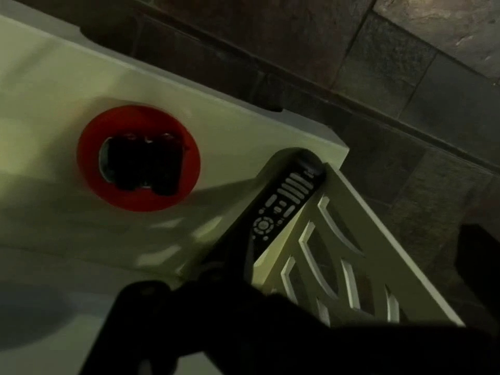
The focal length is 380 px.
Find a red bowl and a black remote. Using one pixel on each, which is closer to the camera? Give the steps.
Red bowl: at (89, 155), depth ≈ 38.4 cm
Black remote: at (280, 202), depth ≈ 47.6 cm
Compare the depths: 38.4 < 47.6
Answer: red bowl
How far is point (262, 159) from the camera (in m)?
0.468
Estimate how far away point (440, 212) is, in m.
0.705
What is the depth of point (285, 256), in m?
0.517
